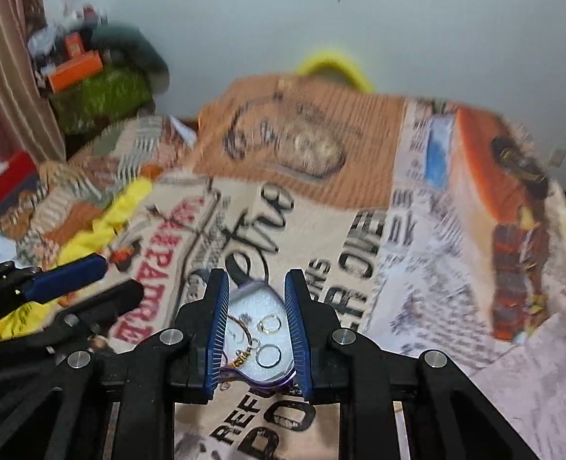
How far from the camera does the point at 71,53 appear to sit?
0.97 meters

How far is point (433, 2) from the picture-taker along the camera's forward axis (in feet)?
2.70

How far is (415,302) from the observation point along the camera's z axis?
0.914ft

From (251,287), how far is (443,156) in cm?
47.7

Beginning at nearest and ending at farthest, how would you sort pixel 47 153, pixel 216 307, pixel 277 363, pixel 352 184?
pixel 216 307 → pixel 277 363 → pixel 352 184 → pixel 47 153

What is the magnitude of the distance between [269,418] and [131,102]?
5.499 ft

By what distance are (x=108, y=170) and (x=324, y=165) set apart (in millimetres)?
738

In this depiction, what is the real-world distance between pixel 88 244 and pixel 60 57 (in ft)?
4.11

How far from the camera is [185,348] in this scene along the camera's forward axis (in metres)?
0.08

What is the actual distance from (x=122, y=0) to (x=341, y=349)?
1878 mm

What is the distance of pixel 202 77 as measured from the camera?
1.41m

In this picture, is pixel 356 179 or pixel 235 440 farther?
pixel 356 179

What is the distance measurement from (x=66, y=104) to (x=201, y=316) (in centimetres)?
172.3

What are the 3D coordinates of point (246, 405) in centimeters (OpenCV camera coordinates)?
(-2.8, 15.4, 23.2)

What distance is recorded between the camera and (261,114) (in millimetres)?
551

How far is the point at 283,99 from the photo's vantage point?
0.59 meters

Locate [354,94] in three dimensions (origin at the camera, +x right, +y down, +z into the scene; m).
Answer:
(0.170, -0.304, 0.633)

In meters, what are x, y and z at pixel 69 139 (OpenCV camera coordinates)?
(-1.262, -0.520, 1.419)

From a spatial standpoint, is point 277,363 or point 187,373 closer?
point 187,373

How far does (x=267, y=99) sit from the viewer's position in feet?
1.89

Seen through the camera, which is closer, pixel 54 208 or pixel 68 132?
pixel 54 208

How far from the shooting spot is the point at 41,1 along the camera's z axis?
103.6cm

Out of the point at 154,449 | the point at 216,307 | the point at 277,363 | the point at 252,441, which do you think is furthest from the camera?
the point at 277,363
